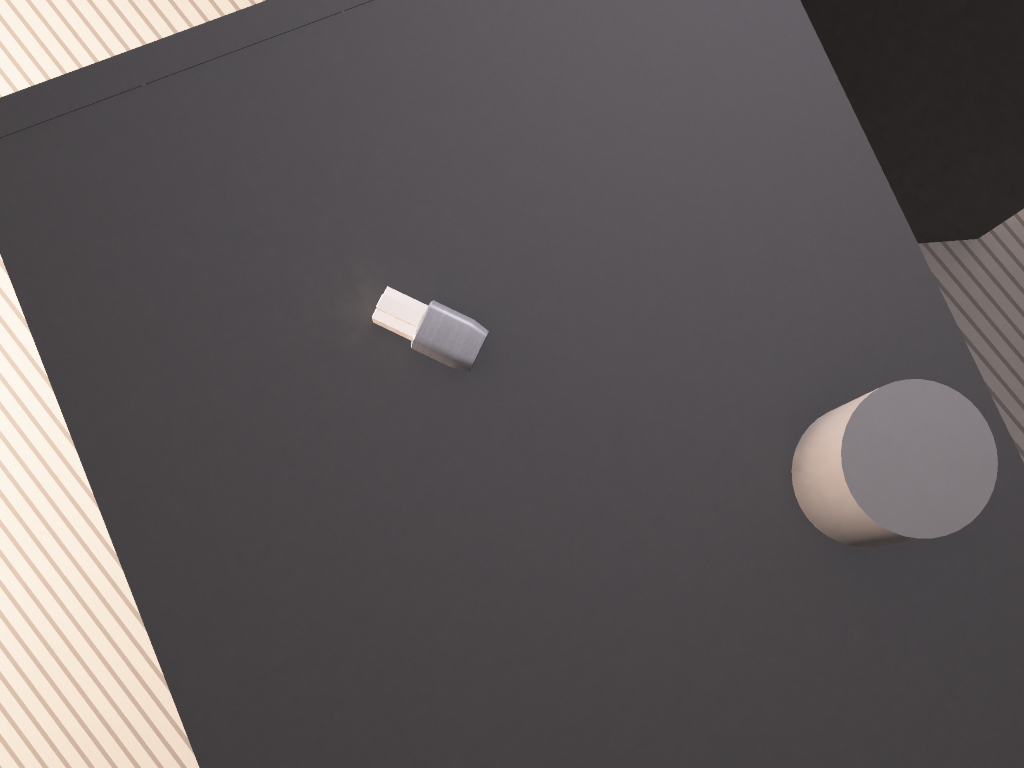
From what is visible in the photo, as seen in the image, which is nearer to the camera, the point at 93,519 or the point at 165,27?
the point at 93,519

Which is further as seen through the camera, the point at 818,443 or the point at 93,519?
the point at 93,519

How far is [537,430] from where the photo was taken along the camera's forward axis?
0.441 metres

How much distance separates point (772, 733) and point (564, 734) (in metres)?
0.067

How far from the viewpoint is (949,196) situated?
97.0 cm

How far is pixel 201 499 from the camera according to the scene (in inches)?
16.90

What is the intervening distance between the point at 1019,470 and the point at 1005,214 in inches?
25.37

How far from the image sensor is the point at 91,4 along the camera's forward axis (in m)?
1.092

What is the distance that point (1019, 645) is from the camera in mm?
440

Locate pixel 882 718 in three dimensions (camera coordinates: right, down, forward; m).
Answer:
(0.120, 0.108, 0.433)

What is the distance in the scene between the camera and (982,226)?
1068mm

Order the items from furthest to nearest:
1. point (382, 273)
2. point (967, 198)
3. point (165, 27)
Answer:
point (165, 27), point (967, 198), point (382, 273)

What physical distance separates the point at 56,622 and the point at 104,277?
64.4 centimetres

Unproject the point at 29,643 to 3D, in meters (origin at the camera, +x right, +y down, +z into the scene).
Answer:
(-0.362, 0.195, 1.005)

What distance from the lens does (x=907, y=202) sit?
38.39 inches

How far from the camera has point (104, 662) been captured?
1.007 metres

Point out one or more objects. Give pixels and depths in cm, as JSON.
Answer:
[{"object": "cylinder", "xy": [896, 465], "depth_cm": 39.3}]

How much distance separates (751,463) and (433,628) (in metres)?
0.117
